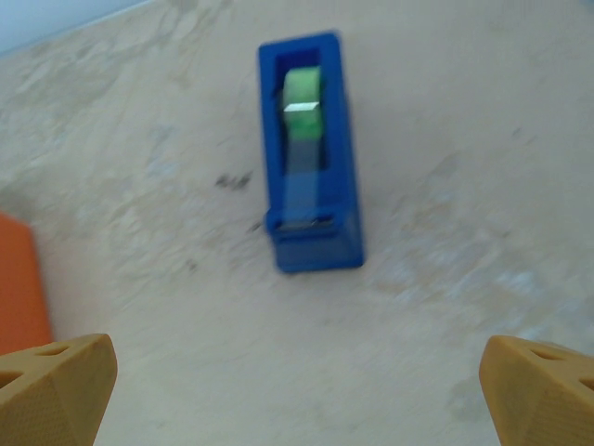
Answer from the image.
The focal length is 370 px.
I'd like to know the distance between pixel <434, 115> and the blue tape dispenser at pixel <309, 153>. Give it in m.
0.128
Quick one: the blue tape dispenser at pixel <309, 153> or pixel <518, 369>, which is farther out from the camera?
blue tape dispenser at pixel <309, 153>
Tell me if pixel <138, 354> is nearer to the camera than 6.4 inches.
No.
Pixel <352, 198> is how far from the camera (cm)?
22.7
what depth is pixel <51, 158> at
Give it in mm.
348
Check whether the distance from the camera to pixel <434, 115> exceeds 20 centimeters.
Yes.
